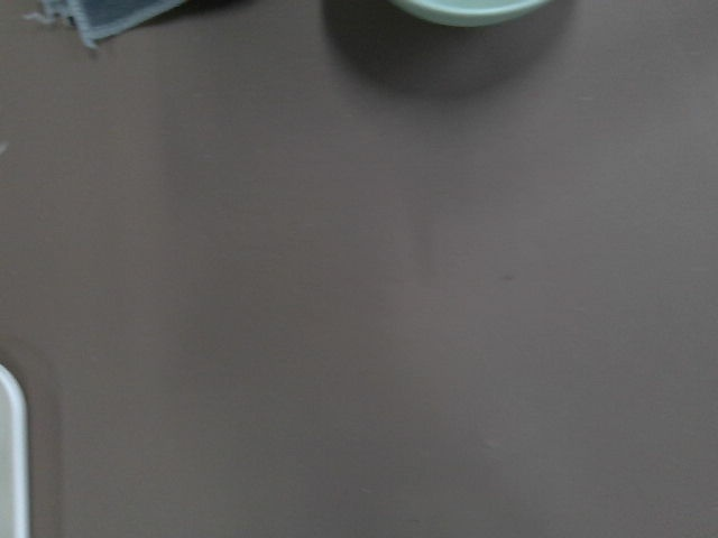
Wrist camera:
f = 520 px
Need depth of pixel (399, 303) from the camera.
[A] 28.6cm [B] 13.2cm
[A]
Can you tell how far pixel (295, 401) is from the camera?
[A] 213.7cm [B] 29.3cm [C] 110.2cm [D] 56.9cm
[B]
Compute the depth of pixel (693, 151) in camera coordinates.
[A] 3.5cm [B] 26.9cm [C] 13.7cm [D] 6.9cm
[B]
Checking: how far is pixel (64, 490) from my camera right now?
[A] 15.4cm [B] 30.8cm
[B]
